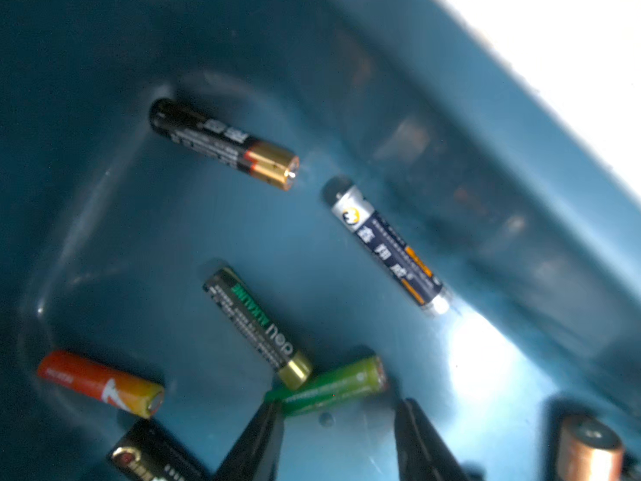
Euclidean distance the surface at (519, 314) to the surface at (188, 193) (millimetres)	107
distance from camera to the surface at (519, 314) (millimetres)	79
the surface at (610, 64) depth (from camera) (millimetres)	71
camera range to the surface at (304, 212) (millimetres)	91
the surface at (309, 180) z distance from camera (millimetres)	90
